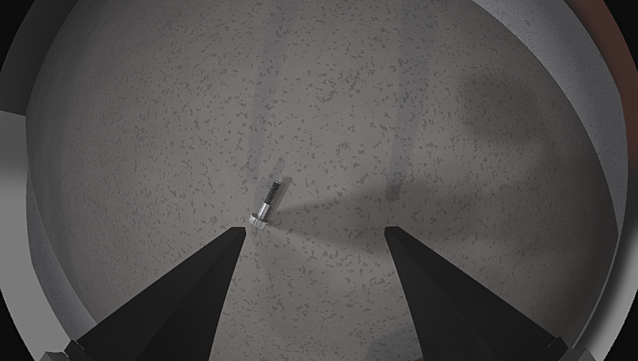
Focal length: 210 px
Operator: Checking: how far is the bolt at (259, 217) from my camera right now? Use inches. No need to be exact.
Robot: 4 in
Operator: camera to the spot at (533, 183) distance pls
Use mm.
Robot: 100 mm
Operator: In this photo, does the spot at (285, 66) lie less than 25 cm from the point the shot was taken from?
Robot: yes
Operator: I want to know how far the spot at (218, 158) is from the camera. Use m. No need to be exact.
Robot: 0.11 m
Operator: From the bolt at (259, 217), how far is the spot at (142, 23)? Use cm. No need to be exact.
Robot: 24 cm
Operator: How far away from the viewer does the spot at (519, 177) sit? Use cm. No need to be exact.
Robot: 10 cm
